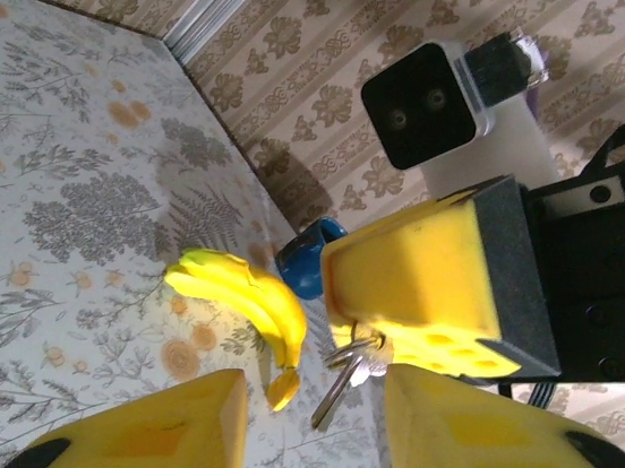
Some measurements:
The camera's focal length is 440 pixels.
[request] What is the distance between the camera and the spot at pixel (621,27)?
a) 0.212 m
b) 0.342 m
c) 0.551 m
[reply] c
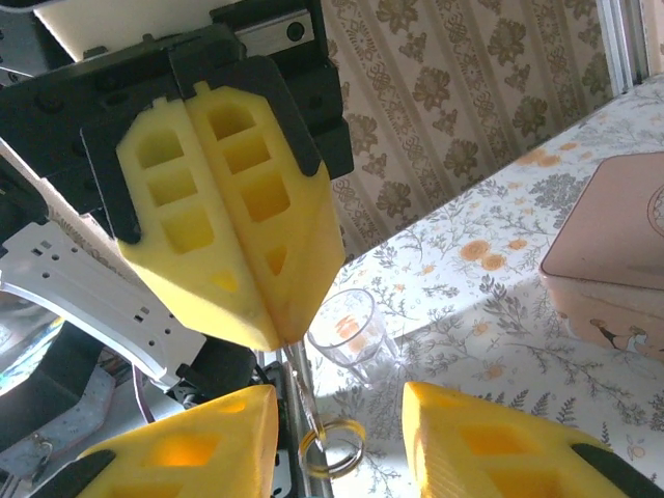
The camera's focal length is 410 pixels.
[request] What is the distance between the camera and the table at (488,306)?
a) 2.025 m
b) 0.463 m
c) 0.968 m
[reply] b
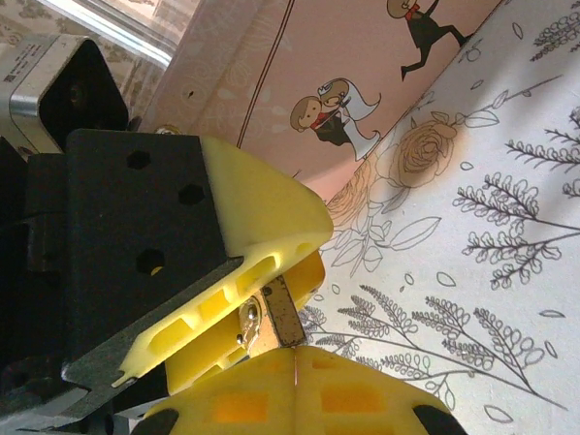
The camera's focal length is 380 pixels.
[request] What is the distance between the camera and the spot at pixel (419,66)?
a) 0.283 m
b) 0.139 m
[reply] b
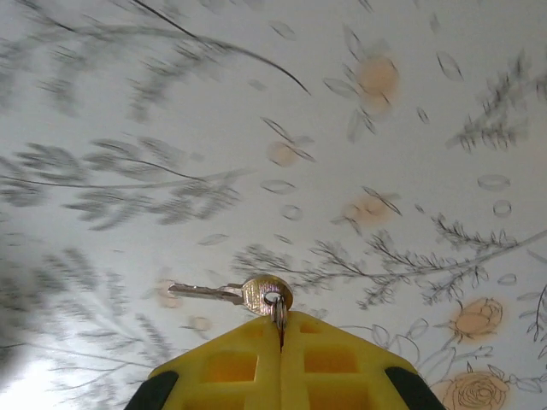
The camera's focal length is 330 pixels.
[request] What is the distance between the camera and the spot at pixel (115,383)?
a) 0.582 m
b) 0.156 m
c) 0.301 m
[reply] b
